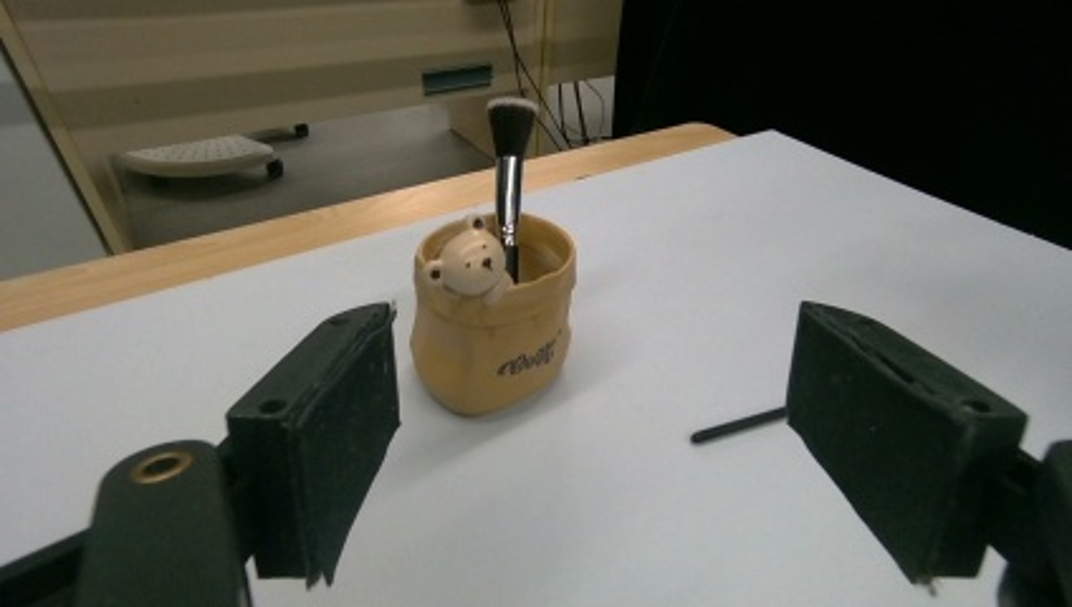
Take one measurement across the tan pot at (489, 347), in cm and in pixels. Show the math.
Physical size ≈ 7.2 cm
Opposite edges: (417, 310), (566, 319)
Apparent size = √((566 − 417)² + (319 − 310)²) = 149 px
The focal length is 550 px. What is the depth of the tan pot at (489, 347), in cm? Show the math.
Distance = focal length × physical size ÷ apparent size = 550 × 7.2 ÷ 149 = 26.6 cm
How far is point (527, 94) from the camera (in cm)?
164.4
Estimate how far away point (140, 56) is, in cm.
109.8
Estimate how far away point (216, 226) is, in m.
1.546
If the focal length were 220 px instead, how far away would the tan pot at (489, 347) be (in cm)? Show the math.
Distance = focal length × physical size ÷ apparent size = 220 × 7.2 ÷ 149 = 10.6 cm
